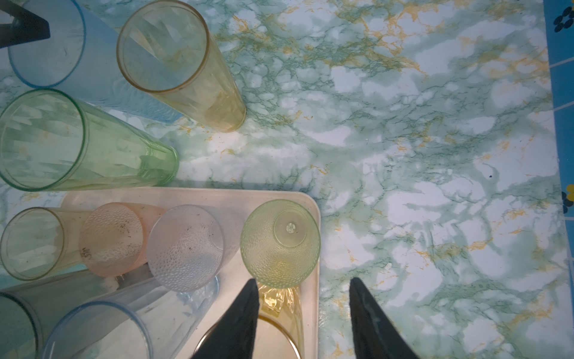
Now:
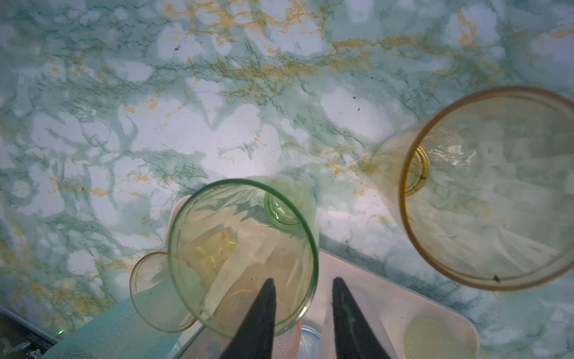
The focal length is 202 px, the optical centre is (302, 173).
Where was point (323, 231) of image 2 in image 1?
[191, 177]
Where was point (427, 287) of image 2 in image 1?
[276, 188]
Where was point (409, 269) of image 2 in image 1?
[260, 180]
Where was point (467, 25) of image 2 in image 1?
[240, 20]
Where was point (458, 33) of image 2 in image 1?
[236, 26]
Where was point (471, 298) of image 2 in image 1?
[308, 182]
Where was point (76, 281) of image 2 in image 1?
out of view
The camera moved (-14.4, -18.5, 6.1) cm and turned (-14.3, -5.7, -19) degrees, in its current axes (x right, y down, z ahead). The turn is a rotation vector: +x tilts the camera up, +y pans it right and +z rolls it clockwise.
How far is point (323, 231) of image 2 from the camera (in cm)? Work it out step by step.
Match in image 1: (191, 177)
Lens distortion: small
Without the rotation = (191, 177) rotated by (14.3, 5.7, 19) degrees = (224, 94)
Parallax in y = 94 - 231 = -137 px
Pixels from centre = 94 - 173 = -79 px
Depth = (focal length * move down - pixels from centre * move ahead) / parallax = (202 * (-18.5) - (-79) * 6.1) / (-137) = (-3737 - (-481.9)) / (-137) = -3255.1 / (-137) = 23.8 cm
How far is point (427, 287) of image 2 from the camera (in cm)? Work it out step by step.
Match in image 1: (276, 188)
Lens distortion: small, but non-square pixels can throw off triangulation
Estimated depth ≈ 23.2 cm
